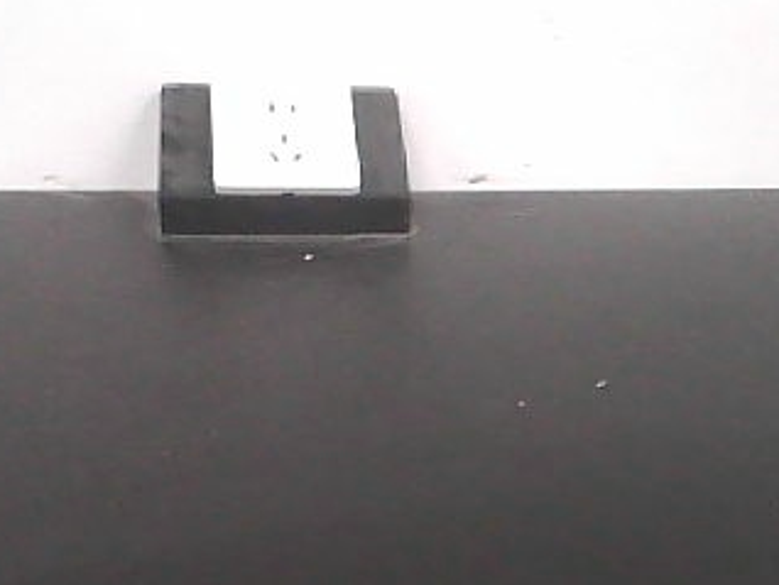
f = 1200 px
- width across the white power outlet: 8.4 cm
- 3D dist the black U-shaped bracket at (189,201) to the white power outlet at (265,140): 6.3 cm
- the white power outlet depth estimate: 73.2 cm
